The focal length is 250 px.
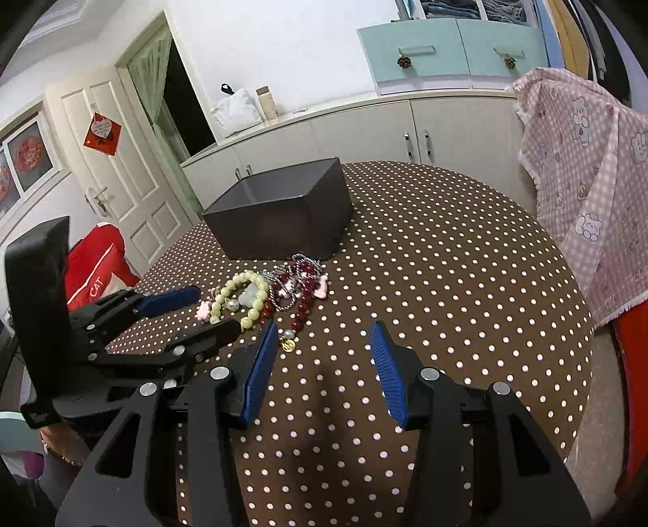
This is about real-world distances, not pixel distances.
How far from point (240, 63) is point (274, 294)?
4.876 ft

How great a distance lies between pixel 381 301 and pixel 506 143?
2.877ft

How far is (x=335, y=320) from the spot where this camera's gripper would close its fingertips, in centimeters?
5.2

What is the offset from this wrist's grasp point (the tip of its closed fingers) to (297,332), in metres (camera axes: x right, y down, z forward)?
(-0.020, 0.014, 0.054)

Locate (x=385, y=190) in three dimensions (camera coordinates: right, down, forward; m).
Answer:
(0.080, -0.095, 0.305)

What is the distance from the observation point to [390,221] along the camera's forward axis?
0.833 ft

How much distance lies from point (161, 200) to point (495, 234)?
2.29 m

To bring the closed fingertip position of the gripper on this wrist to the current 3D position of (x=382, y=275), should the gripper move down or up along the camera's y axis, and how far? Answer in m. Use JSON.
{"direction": "up", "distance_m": 0.029}

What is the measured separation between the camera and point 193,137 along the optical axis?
1.93 m

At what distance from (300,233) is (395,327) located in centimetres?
11.6

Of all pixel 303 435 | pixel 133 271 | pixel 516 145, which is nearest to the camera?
pixel 303 435

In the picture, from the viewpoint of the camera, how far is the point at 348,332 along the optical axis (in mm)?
169

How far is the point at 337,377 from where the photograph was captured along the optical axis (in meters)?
0.15

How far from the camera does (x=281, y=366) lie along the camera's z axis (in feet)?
0.54

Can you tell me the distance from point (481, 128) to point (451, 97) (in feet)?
0.48

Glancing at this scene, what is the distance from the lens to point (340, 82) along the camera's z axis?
1020 mm

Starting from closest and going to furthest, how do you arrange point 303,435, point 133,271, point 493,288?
point 303,435 → point 493,288 → point 133,271

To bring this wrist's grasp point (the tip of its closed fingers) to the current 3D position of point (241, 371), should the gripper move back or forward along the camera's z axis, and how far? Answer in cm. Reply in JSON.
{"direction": "back", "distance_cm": 5.3}

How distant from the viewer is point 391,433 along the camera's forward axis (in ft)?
0.36

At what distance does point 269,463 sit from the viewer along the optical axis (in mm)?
111

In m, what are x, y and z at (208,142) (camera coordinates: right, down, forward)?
(-1.038, -1.116, 1.922)

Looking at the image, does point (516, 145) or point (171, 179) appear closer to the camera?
point (516, 145)

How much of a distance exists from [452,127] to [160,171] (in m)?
2.21

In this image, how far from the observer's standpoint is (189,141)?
199.9 cm

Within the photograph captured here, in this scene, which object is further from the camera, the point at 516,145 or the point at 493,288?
the point at 516,145

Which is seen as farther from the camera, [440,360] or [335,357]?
[335,357]

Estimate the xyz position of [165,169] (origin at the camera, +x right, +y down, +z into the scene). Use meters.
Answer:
(-1.419, -0.862, 1.824)
